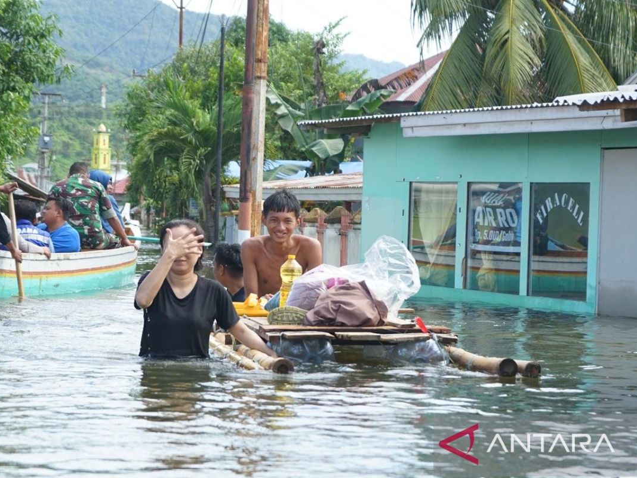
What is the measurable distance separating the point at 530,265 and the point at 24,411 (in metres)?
11.4

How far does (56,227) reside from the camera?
17.1 m

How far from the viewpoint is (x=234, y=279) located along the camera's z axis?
10786 mm

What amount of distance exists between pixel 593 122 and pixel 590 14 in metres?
11.8

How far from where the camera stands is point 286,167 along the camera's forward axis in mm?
35257

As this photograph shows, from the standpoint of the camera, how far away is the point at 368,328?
822 cm

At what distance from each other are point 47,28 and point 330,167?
1064 centimetres

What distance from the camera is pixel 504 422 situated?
6.34 m

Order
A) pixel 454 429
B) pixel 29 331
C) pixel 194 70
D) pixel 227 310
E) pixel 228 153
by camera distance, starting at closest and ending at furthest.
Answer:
pixel 454 429, pixel 227 310, pixel 29 331, pixel 228 153, pixel 194 70

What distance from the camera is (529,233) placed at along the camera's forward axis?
54.1ft

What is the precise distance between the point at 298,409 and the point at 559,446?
1.75 metres

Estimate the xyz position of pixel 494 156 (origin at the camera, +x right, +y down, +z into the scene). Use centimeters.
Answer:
(298, -139, 1726)

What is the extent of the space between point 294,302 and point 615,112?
24.4ft

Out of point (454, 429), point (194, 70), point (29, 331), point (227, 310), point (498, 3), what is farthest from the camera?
point (194, 70)

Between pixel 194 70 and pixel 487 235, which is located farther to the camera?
pixel 194 70

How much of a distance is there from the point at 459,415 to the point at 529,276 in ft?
33.9

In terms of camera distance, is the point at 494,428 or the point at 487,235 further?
the point at 487,235

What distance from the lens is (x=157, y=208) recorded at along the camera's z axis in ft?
189

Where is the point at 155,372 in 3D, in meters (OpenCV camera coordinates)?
(-1.26, 1.03, 7.88)

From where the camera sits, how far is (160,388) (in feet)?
24.0

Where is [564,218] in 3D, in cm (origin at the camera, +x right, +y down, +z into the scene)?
(387, -31, 1603)

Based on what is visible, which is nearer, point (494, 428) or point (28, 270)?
point (494, 428)

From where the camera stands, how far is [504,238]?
1698 cm
